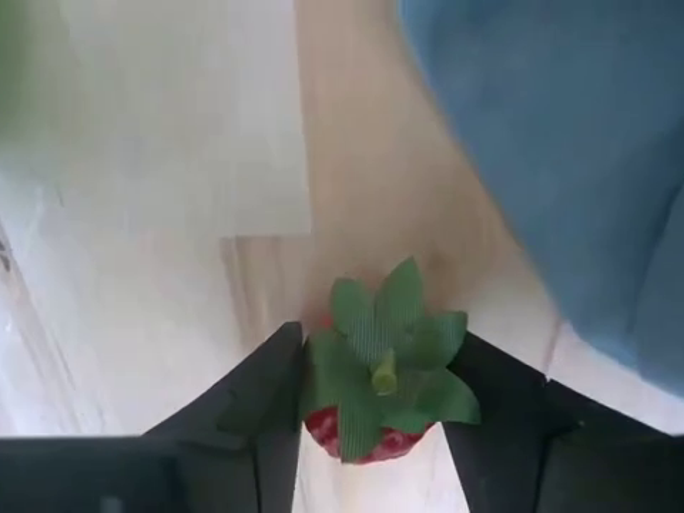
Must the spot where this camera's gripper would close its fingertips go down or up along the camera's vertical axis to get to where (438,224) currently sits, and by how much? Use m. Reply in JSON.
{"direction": "up", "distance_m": 0.026}

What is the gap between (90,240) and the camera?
10.2 cm

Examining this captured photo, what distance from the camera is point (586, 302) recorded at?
0.107 m

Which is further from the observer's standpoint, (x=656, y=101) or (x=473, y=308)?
(x=473, y=308)

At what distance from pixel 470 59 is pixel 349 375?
0.205 feet

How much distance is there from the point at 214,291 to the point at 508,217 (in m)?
0.068

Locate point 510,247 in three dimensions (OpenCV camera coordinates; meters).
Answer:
(0.038, -0.002, 0.105)

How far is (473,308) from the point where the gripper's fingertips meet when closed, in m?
0.026

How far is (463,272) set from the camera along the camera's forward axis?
4.20 inches

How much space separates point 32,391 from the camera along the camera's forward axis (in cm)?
11.8

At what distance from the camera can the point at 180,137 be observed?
0.308 feet

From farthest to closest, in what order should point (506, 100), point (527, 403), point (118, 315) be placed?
point (118, 315) > point (506, 100) > point (527, 403)

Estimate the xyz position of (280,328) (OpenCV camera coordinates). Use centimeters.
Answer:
(-1.4, 1.6, 10.1)

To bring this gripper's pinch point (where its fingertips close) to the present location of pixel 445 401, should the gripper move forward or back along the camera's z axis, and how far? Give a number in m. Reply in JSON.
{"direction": "back", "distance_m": 0.025}

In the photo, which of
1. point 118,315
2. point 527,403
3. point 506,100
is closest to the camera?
point 527,403

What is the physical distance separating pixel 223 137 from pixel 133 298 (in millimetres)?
45

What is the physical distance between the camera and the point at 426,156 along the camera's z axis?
96 mm

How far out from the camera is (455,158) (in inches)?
3.81

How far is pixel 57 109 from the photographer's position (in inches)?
3.59

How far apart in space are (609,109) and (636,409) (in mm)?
82

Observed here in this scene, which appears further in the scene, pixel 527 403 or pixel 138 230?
pixel 138 230

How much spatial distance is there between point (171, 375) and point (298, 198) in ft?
0.190

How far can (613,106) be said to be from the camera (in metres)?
0.084

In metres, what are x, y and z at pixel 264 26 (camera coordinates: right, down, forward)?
(-0.015, -0.043, 0.086)

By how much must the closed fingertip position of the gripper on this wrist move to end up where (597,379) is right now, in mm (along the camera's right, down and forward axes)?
(59, 12, 9)

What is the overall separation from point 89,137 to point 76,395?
0.069 m
